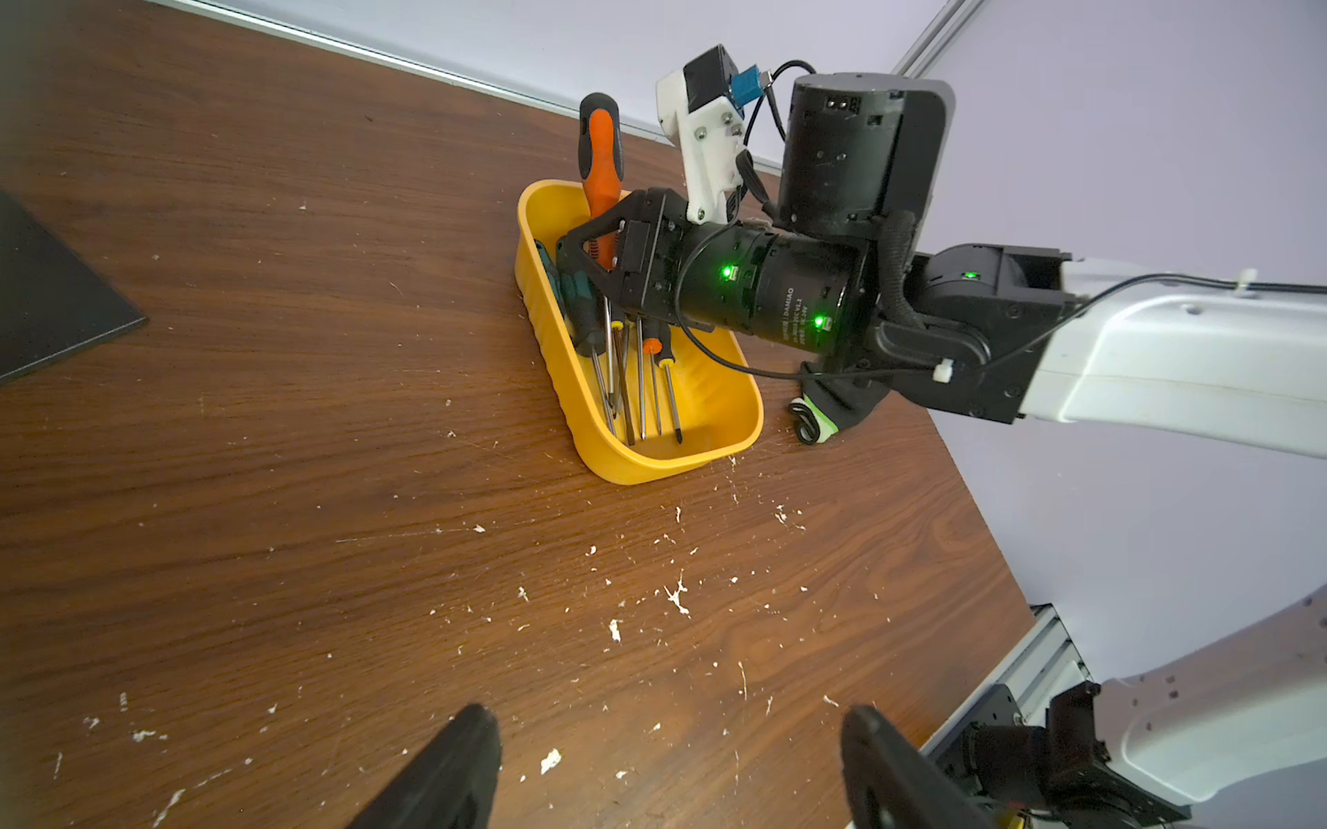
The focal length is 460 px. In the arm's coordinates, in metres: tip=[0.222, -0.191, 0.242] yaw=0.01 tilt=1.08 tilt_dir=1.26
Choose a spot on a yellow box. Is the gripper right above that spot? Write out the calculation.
Yellow box: pixel (721, 412)
Spot straight below the gripper: (465, 727)
Gap right in the picture ≈ 0.173 m
Gap up in the picture ≈ 0.237 m
Picture right, in the arm's axes = (cos(yaw), sin(yaw)) = (cos(0.01), sin(0.01)) = (1.000, 0.010)
Picture up, in the arm's axes = (-sin(yaw), cos(yaw)) = (-0.010, 1.000)
Move = gap right × picture right + gap up × picture up = 0.173 × (1.000, 0.010) + 0.237 × (-0.010, 1.000) = (0.171, 0.239) m
New position = tip + move = (0.222, -0.191) + (0.171, 0.239) = (0.393, 0.048) m
Distance to move = √(0.171² + 0.239²) = 0.294 m
Lined up (within 0.02 m)? 0.294 ≥ 0.02, so no
